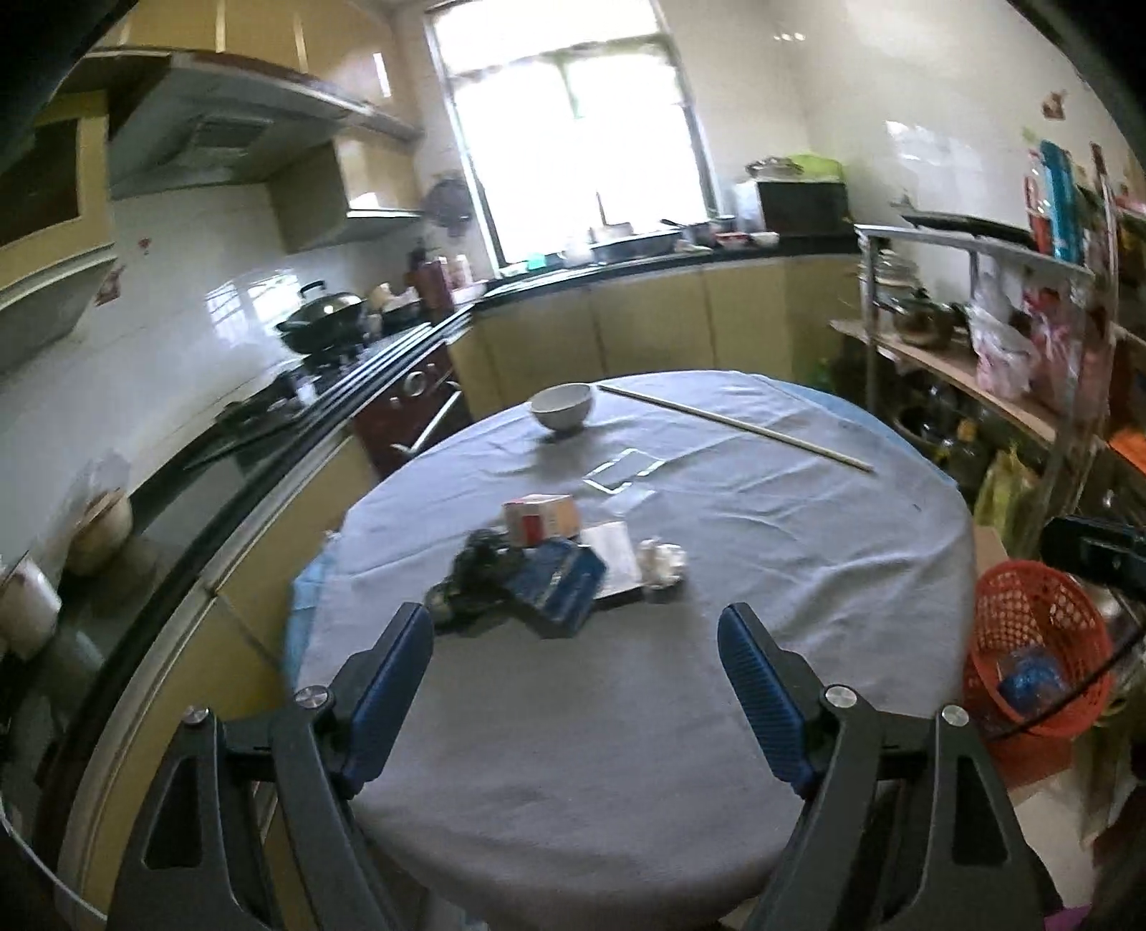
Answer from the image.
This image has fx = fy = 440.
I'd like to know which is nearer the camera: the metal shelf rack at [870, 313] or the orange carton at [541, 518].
the orange carton
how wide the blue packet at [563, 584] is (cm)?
7.7 cm
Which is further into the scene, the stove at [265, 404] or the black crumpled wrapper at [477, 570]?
the stove
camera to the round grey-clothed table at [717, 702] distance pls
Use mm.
287 mm
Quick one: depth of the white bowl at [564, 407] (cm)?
68.3 cm
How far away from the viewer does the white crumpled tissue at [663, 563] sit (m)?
0.388 m
